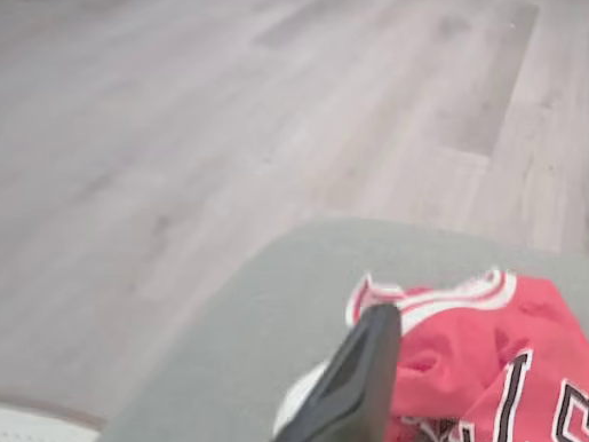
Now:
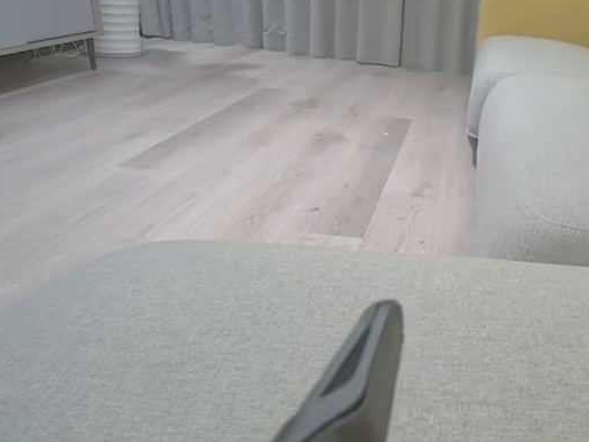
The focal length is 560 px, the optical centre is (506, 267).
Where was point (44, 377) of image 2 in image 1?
hidden
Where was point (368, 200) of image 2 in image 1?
[497, 109]
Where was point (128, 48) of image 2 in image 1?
out of view
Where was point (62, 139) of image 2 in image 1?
[194, 4]
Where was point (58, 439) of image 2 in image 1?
out of view
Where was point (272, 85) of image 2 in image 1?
out of view
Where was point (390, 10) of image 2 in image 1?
out of view
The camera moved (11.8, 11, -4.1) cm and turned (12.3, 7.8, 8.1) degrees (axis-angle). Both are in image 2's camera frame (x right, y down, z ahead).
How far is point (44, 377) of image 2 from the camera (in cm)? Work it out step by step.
Match in image 1: hidden, so can't triangulate
Depth by eye ≈ 30.2 cm
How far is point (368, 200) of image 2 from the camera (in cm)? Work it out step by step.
Match in image 1: (497, 109)
Lens distortion: small
Corrected for the turn = (497, 109) rotated by (-12.3, -7.8, -8.1) degrees = (408, 240)
Shift in x = 408 − 368 = 40 px
Pixels from centre = 408 − 506 = -98 px
Depth = (focal length × move right − pixels from centre × move ahead) ÷ shift = (560 × 11.8 − (-98) × (-4.1)) ÷ 40 = (6608 − 401.8) ÷ 40 = 6206.2 ÷ 40 = 155.2 cm
